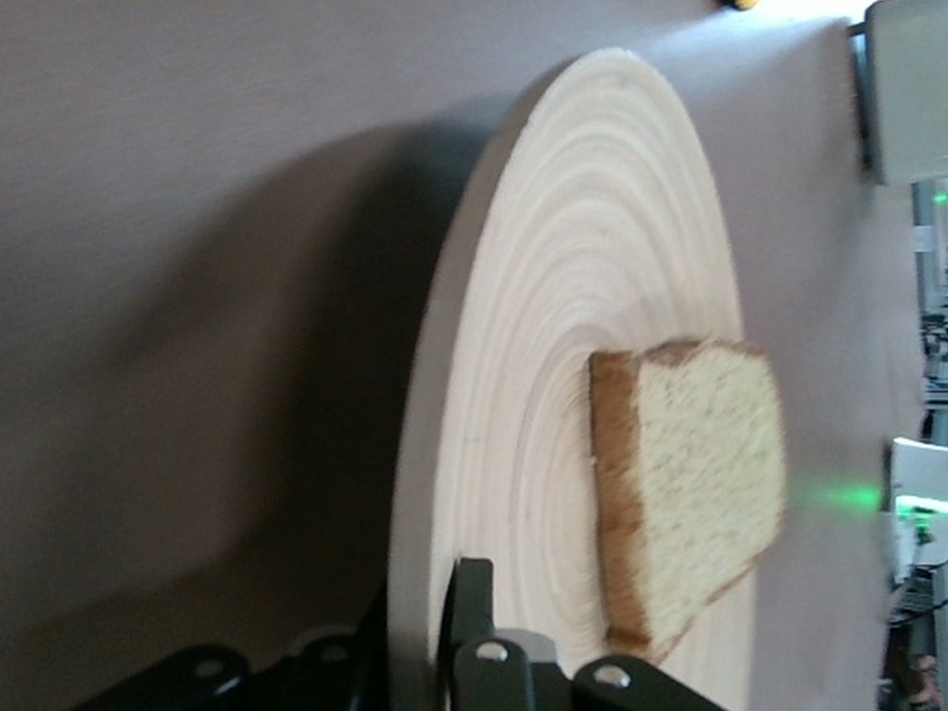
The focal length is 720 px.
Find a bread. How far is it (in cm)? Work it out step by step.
Position in the image: (687, 432)
Edge pixels: (682, 342), (699, 614)
Size in the image = sqrt((699 - 682)**2 + (614 - 342)**2) = 273 px
Real size ~ 10.6 cm
Distance from the camera = focal length * real size / size in the image = 720 * 10.6 / 273 = 28.0 cm
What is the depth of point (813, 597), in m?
0.659
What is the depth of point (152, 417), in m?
0.149
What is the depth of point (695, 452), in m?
0.276
